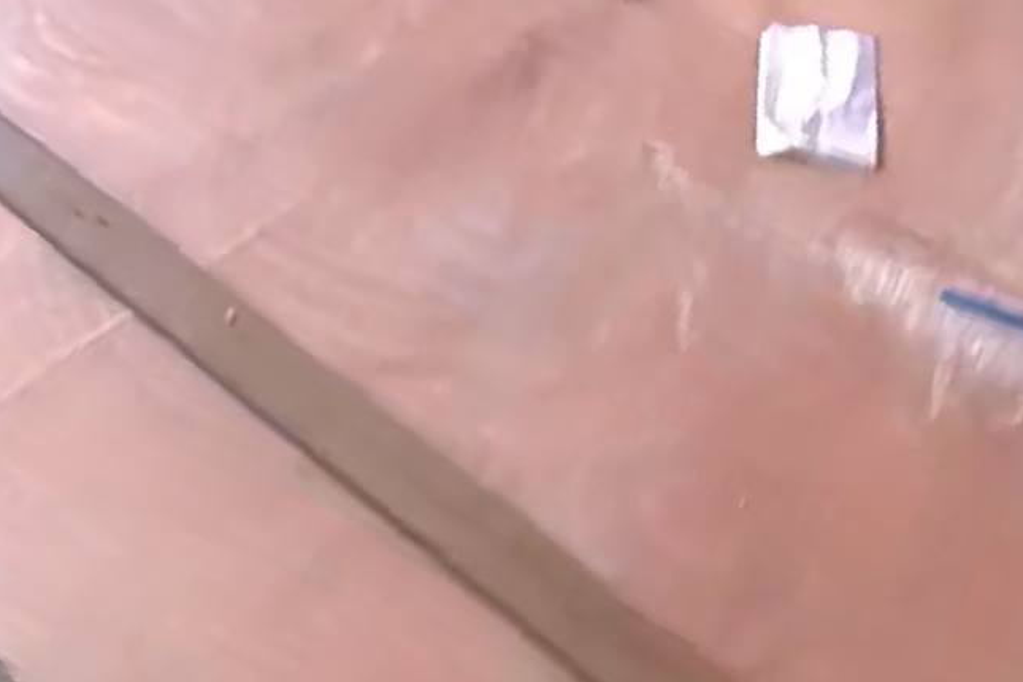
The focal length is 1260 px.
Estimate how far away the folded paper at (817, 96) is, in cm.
105.9
